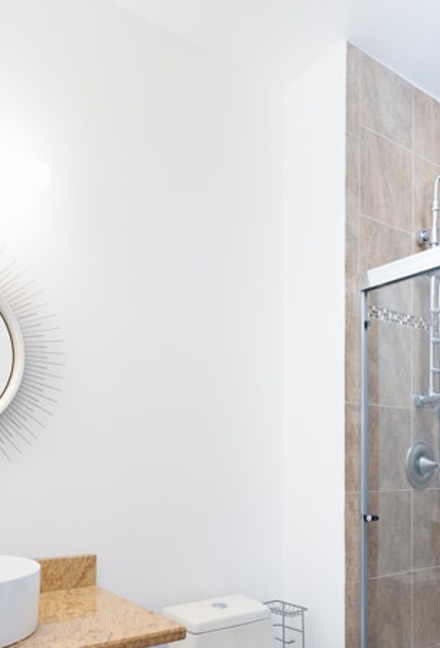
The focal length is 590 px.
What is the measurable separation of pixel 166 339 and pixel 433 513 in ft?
3.70

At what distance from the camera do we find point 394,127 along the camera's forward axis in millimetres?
2512

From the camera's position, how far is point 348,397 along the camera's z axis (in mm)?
2133

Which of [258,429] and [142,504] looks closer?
[142,504]

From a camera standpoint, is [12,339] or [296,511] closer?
[12,339]

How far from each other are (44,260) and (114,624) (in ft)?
3.57

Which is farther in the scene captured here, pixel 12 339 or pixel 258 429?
pixel 258 429

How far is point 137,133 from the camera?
214cm

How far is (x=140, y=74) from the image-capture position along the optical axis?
219 centimetres

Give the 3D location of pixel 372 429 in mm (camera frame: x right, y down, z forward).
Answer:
(567, 395, 2162)

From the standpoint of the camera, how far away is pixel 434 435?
6.82 feet

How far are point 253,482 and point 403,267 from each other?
37.9 inches

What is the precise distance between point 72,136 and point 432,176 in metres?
1.53

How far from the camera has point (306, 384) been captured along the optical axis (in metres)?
2.29

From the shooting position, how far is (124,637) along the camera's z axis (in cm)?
123

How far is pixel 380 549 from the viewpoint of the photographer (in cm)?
206

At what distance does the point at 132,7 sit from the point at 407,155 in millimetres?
1192

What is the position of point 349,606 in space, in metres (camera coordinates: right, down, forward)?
(0.46, 1.00, 1.98)

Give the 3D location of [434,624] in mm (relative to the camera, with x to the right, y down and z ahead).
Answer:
(773, 1075, 1996)

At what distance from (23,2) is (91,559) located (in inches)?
68.4

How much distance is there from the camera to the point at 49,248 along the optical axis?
187 centimetres
